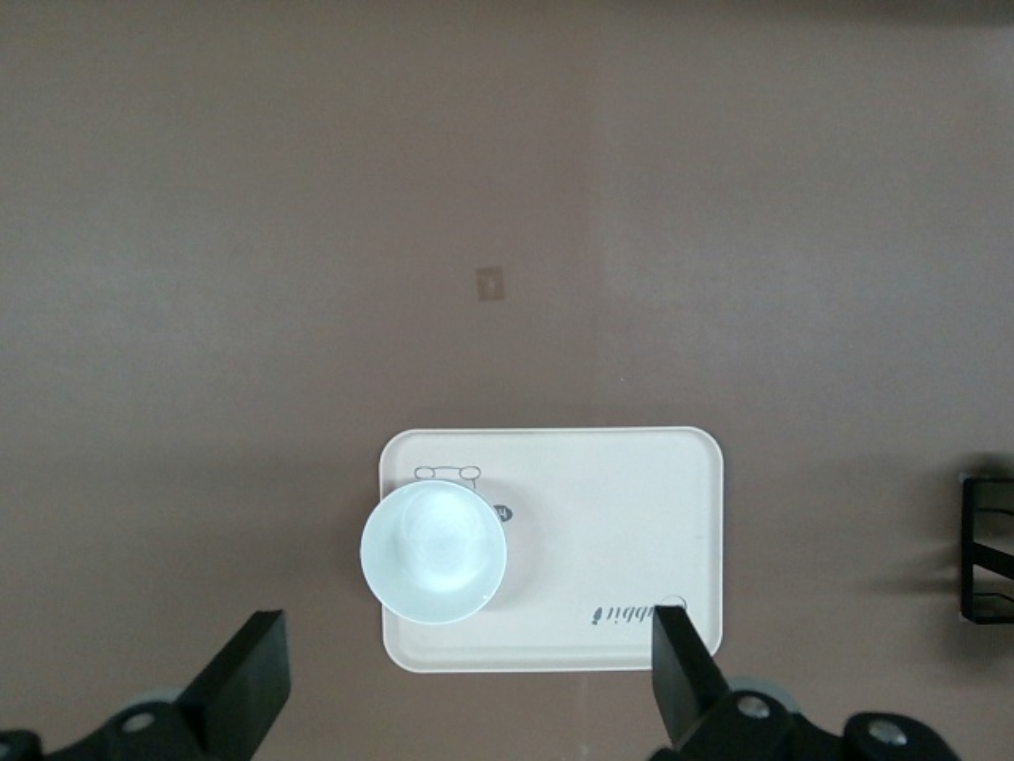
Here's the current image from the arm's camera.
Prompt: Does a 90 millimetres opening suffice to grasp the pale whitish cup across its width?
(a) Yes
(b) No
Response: (b)

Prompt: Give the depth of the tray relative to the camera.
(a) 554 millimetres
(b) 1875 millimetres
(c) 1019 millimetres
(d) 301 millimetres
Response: (a)

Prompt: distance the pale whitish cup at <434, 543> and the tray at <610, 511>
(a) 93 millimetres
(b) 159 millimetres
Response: (b)

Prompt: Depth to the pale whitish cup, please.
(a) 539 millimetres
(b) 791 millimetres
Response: (a)

